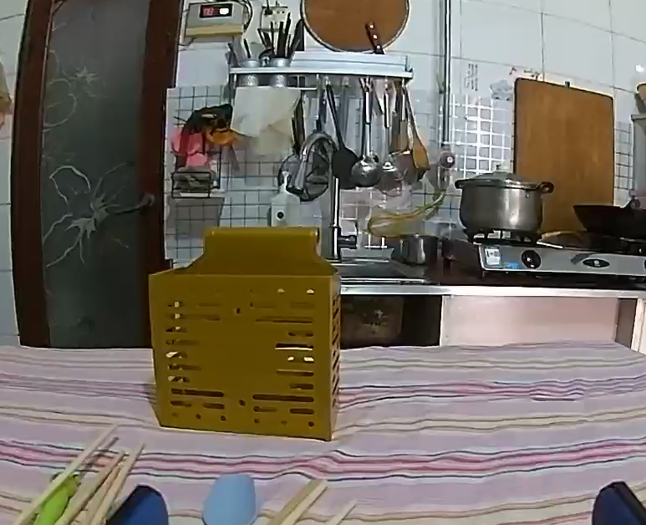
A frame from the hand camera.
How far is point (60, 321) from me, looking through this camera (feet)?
I'd estimate 5.8 feet.

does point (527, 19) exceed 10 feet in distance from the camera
no

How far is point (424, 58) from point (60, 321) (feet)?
Estimated: 5.4 feet.

